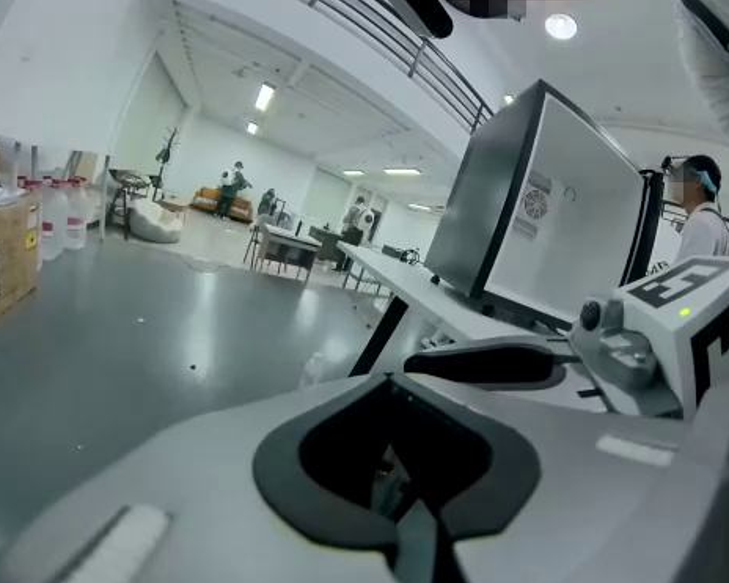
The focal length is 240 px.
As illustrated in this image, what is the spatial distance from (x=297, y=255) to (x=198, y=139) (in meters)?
5.270

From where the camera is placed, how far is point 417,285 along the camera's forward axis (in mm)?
464

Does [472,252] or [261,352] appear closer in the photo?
[472,252]

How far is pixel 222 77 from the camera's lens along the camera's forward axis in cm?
289.2

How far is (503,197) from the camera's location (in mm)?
352

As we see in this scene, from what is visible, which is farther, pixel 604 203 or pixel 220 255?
pixel 220 255

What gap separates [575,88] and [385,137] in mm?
4824

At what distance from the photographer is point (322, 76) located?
2.322 m

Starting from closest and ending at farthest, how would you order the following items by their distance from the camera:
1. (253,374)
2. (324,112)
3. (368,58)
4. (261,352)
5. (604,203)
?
(604,203) → (253,374) → (261,352) → (368,58) → (324,112)

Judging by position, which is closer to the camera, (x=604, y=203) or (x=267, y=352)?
(x=604, y=203)

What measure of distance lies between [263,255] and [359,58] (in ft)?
8.042

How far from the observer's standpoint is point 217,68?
258.3 cm

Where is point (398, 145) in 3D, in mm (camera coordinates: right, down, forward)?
(598, -2705, 3814)

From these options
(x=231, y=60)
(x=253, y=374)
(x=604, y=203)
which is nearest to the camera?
(x=604, y=203)

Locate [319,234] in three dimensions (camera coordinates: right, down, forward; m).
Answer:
(-1.012, -1.244, 5.117)

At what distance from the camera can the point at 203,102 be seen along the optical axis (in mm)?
4253

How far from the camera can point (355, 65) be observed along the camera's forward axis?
73.47 inches

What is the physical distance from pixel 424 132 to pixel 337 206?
383.0cm

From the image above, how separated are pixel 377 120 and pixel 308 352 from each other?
3.570m

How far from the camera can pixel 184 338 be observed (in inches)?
44.38

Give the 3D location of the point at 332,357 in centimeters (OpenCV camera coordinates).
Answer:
(-21.1, 43.1, 153.4)

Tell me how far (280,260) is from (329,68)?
7.443ft

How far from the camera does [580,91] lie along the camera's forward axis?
9.531 feet
